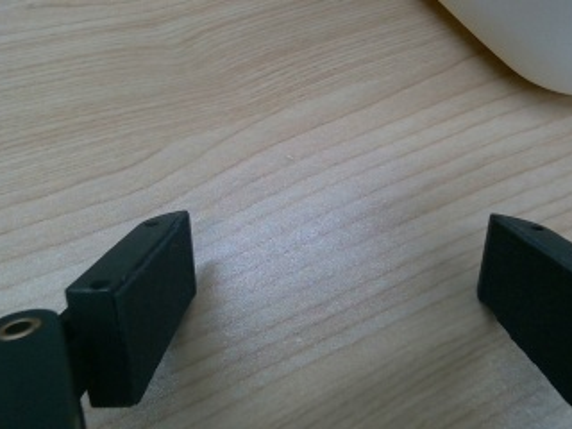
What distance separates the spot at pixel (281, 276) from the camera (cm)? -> I'd say 10 cm.
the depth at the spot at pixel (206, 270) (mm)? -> It's about 105 mm away.
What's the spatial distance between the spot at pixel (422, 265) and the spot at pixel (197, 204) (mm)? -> Around 66 mm.
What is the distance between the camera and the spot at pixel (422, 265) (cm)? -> I'd say 10 cm.
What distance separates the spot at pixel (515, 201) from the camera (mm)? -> 113 mm.
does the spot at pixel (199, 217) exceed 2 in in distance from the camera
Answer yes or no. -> yes
